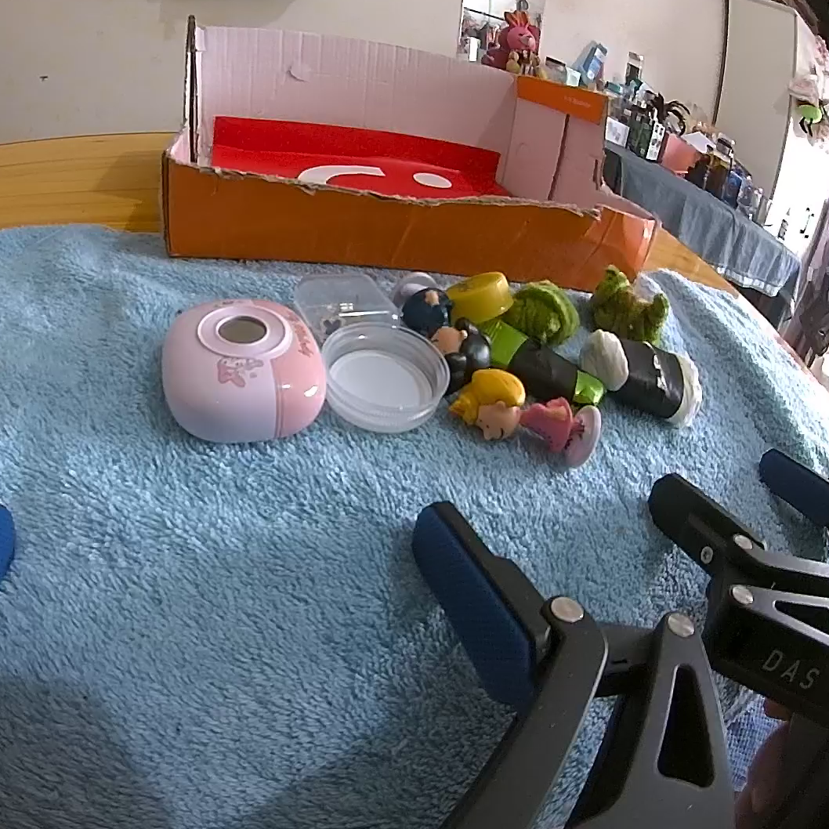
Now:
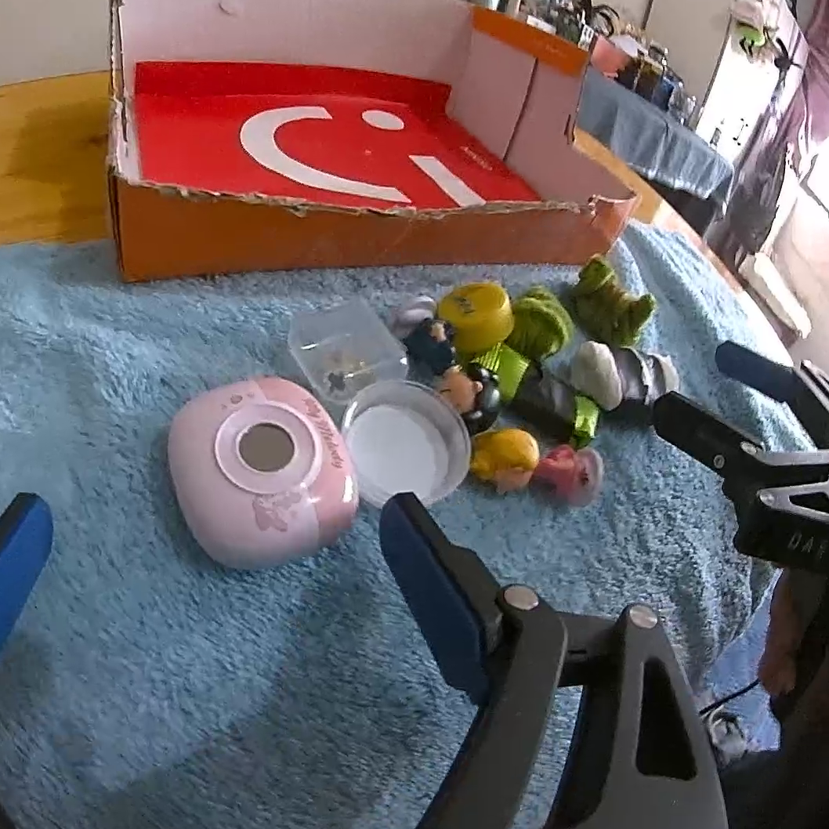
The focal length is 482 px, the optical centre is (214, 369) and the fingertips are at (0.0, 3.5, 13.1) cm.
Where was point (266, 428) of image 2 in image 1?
[247, 320]
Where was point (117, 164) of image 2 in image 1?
[171, 150]
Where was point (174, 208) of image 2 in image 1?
[210, 185]
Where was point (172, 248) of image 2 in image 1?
[210, 227]
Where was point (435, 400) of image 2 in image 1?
[422, 346]
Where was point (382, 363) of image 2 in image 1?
[375, 312]
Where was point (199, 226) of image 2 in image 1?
[231, 207]
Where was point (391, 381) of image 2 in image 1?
[381, 328]
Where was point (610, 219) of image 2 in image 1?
[626, 237]
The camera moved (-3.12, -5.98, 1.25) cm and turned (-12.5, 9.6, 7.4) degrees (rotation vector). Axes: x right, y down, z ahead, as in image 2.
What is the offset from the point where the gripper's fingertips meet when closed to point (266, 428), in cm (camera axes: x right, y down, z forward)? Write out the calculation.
Match in image 1: (247, 320)
Lens distortion: small
Without the rotation = (247, 320) rotated by (12.5, -9.6, -7.4) degrees = (152, 210)
Disparity in y = 210 − 428 = -218 px
Pixels from centre = 210 − 369 = -159 px
Depth = (focal length × move down − pixels from centre × move ahead) / disparity = (482 × (-5.98) − (-159) × 1.25) / (-218) = (-2882.36 − (-198.75)) / (-218) = -2683.61 / (-218) = 12.3 cm
Right of the camera = (x − centre x) × depth / focal length = (266 − 214) × 12.3 / 482 = 1.3 cm
Down from the camera = (y − centre y) × depth / focal length = (428 − 369) × 12.3 / 482 = 1.5 cm
From the fingertips = (right, down, depth) − fingertips = (1.3, 1.5, 12.3) − (0.0, 3.5, 13.1) = (1.3, -2.0, -0.8) cm
Between the fingers? no
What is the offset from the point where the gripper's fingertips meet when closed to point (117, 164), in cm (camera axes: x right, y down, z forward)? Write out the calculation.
Match in image 1: (171, 150)
Lens distortion: noticeable, but triangulation still works here
Without the rotation = (171, 150) rotated by (12.5, -9.6, -7.4) degrees = (34, 10)
Disparity in y = 10 − 164 = -154 px
Pixels from centre = 10 − 369 = -359 px
Depth = (focal length × move down − pixels from centre × move ahead) / disparity = (482 × (-5.98) − (-359) × 1.25) / (-154) = (-2882.36 − (-448.75)) / (-154) = -2433.61 / (-154) = 15.8 cm
Right of the camera ≈ -3.4 cm
Down from the camera ≈ -7.3 cm
From the fingertips = (right, down, depth) − fingertips = (-3.4, -7.3, 15.8) − (0.0, 3.5, 13.1) = (-3.4, -10.8, 2.7) cm
Between the fingers? no
